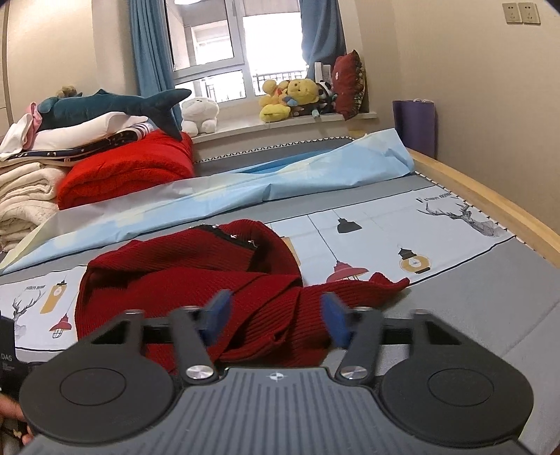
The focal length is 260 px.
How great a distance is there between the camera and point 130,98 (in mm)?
860

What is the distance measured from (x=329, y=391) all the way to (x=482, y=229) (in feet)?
2.05

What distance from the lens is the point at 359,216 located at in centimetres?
61.6

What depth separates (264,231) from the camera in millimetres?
433

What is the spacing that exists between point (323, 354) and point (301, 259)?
227mm

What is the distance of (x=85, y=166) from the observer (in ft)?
2.52

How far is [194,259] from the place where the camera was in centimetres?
44.0

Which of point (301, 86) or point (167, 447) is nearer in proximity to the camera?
point (167, 447)

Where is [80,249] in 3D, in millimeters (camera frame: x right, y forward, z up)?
(-652, 692, -48)

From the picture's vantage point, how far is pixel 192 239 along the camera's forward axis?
449 mm

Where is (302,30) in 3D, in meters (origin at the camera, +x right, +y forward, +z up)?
(0.183, 1.492, 1.505)

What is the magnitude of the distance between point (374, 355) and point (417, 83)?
1489mm

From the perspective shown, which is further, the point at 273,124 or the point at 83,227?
the point at 273,124

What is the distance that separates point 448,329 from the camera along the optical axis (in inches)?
2.79

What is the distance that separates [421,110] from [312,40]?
1.02 metres

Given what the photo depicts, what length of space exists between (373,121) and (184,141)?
39.56 inches

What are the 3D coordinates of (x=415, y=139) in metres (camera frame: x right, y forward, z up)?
(0.676, 1.102, 0.468)

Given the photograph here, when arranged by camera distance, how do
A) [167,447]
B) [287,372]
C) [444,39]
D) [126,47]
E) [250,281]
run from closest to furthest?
[167,447], [287,372], [250,281], [444,39], [126,47]

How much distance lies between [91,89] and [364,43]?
4.960 feet

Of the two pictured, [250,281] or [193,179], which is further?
[193,179]

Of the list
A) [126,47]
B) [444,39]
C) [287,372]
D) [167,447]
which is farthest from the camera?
[126,47]

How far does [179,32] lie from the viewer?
163.0 centimetres

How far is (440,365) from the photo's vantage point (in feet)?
0.17
